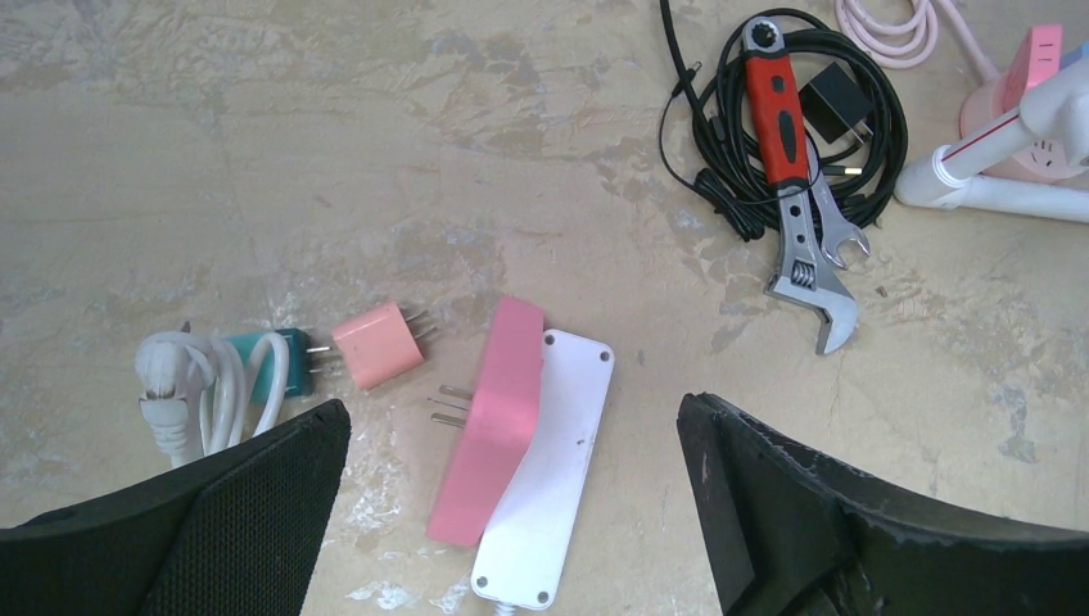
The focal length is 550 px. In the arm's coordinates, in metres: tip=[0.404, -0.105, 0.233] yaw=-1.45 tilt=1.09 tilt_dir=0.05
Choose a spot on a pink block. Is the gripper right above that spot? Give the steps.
Pink block: pixel (497, 435)
Where the gripper would land: (502, 420)
Error right in the image ≈ -0.002 m
Error up in the image ≈ -0.006 m
Image right, in the arm's axes = (cos(yaw), sin(yaw)) = (cos(-1.45), sin(-1.45)) = (0.121, -0.993)
Image up, in the arm's axes = (-sin(yaw), cos(yaw)) = (0.993, 0.121)
Move = error right · image right + error up · image up = -0.002 · (0.121, -0.993) + (-0.006) · (0.993, 0.121) = (-0.006, 0.001) m
Goal = tip + move = (0.404, -0.105) + (-0.006, 0.001) = (0.398, -0.104) m
Distance to move = √((-0.006)² + 0.001²) = 0.006 m
Lined up (within 0.02 m)? 0.006 < 0.02, so yes
